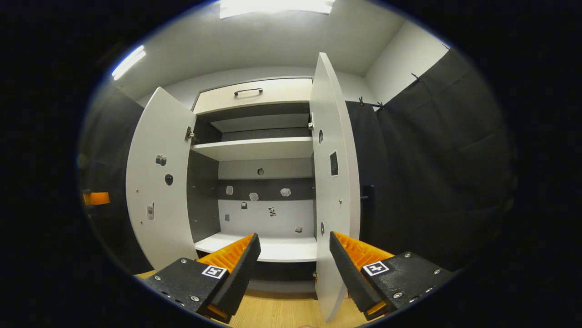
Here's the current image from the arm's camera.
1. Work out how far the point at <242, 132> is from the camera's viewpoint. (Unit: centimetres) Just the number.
53.1
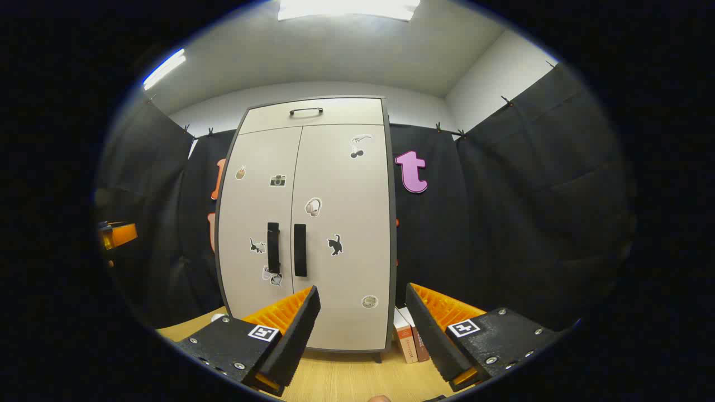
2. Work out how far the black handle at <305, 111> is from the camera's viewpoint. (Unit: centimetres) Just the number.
54.6
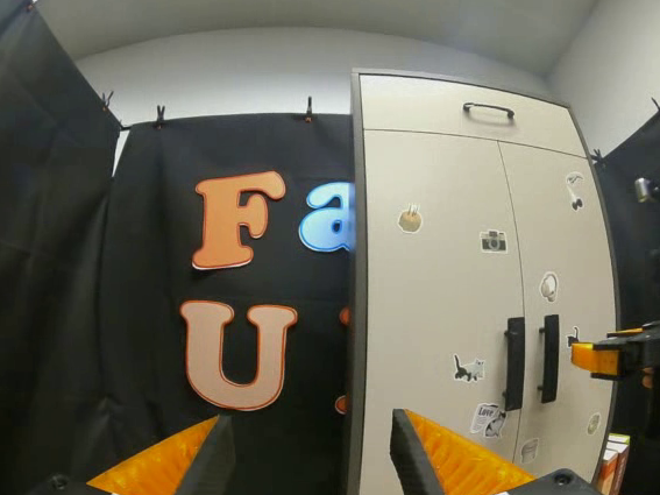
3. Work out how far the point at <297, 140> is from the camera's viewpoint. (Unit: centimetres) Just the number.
118.1
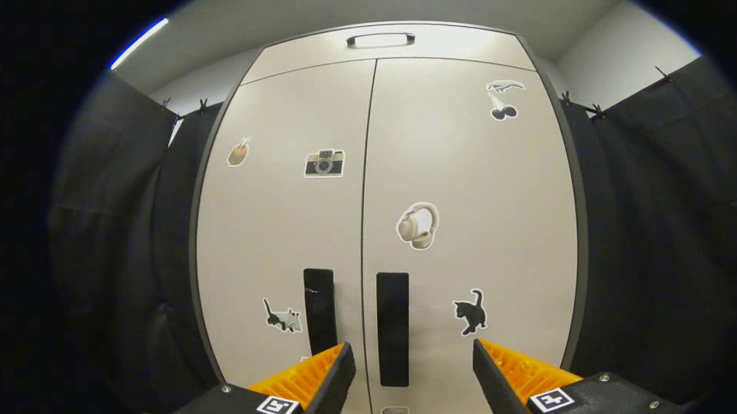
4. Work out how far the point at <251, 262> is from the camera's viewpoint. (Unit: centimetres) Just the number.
29.8
